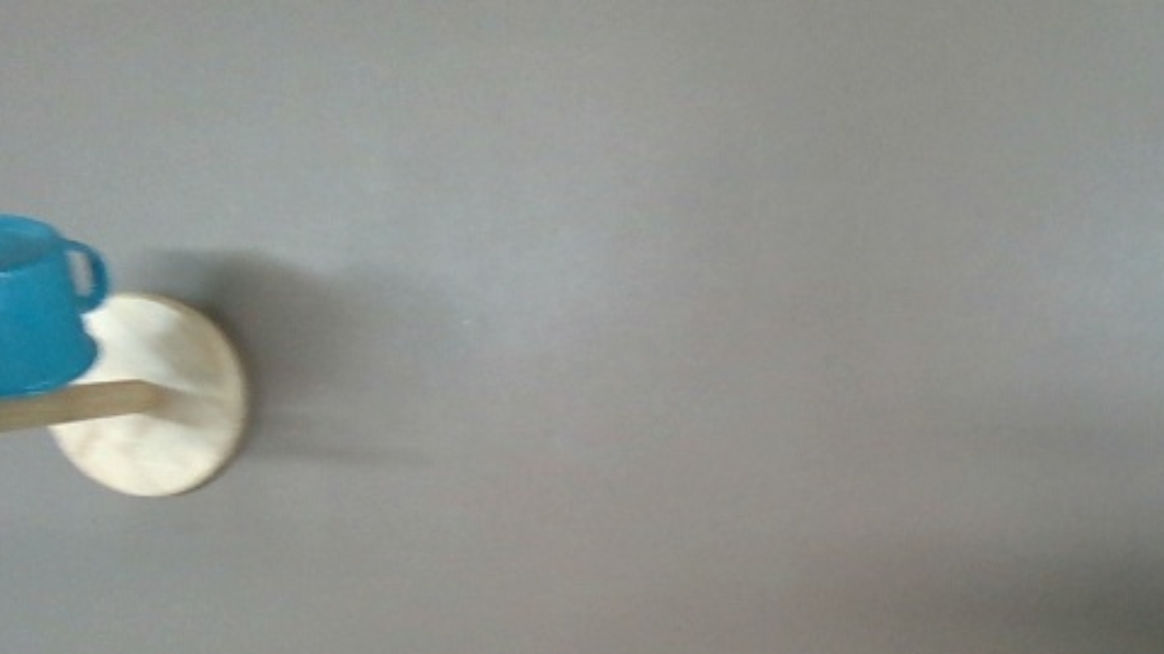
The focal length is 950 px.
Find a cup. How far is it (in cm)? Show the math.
Pixel: (6, 292)
Endpoints: (9, 215), (9, 395)
Span in pixels = 395 − 215 = 180 px
Physical span ≈ 9.0 cm
Depth = focal length × physical span ÷ span in pixels = 950 × 9.0 ÷ 180 = 47.5 cm
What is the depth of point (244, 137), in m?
0.583
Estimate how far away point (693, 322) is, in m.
0.583
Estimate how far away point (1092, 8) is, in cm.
54.6
